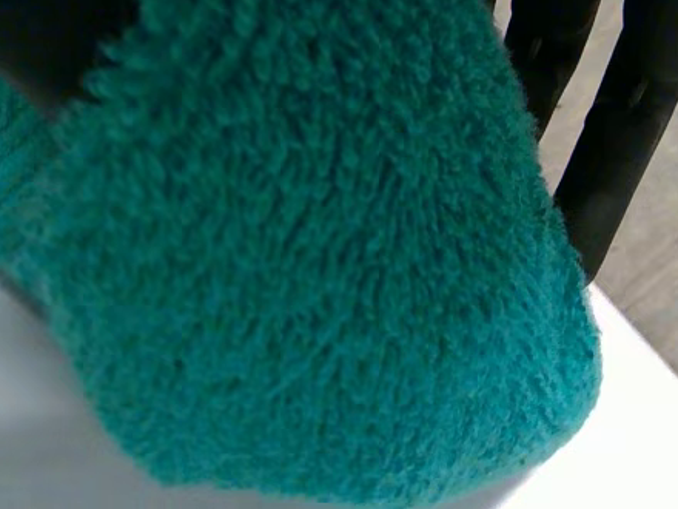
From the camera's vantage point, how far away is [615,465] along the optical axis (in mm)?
254

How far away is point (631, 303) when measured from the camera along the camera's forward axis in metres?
0.575

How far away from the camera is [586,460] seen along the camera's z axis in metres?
0.235

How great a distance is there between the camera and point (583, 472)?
22.5 centimetres

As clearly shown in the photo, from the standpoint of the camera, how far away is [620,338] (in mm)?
478

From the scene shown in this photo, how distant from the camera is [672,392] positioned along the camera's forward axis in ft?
1.521

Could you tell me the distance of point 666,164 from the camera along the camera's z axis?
1.880 ft
